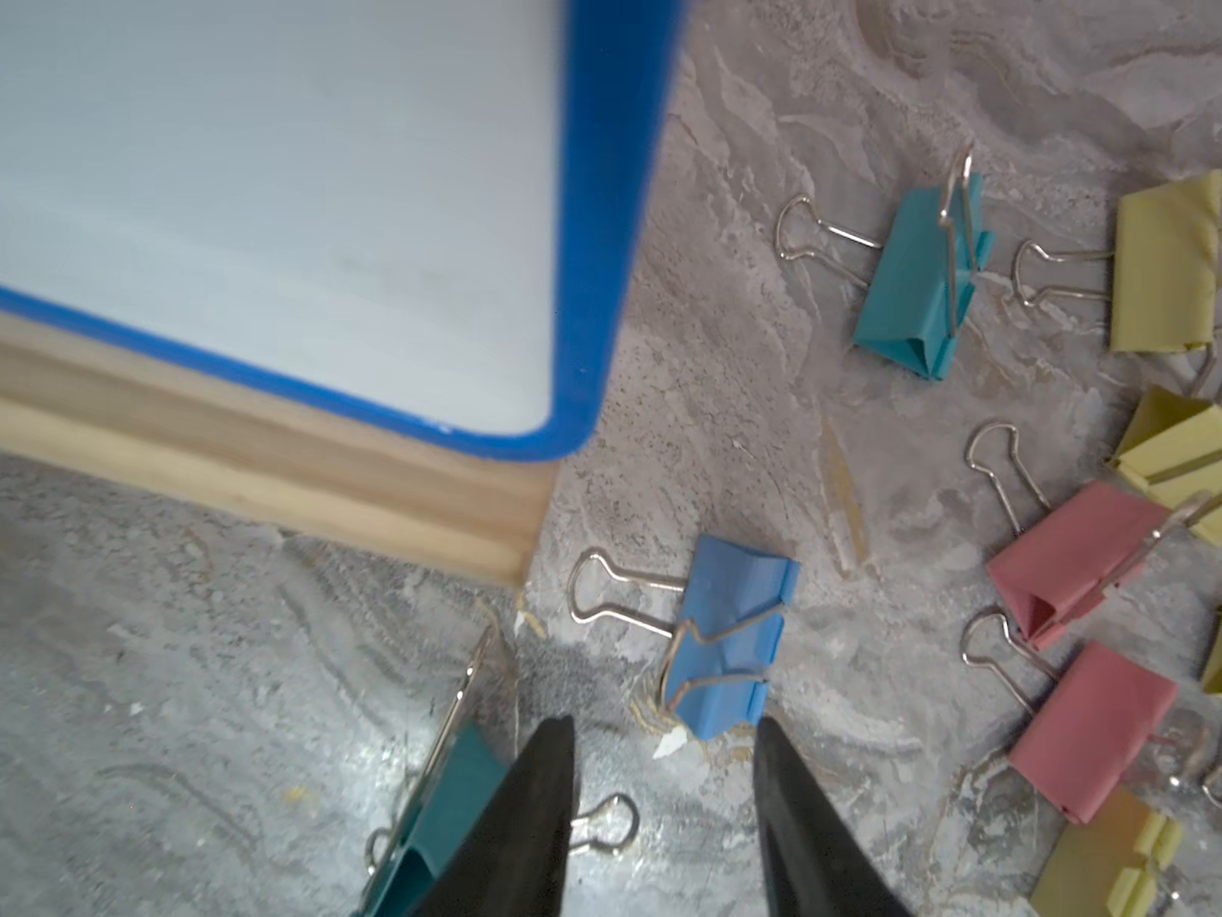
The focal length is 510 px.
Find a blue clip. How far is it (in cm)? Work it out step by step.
Position in the image: (735, 590)
Edge pixels: (568, 601), (775, 655)
Apparent size = sqrt((775 - 568)**2 + (655 - 601)**2) = 214 px
Physical size ~ 6.8 cm
Distance = focal length * physical size / apparent size = 510 * 6.8 / 214 = 16.2 cm
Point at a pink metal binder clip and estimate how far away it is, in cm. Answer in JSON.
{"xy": [1087, 733], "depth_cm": 16.9}
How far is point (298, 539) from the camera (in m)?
0.153
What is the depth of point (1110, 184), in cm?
18.6
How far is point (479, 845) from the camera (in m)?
0.065
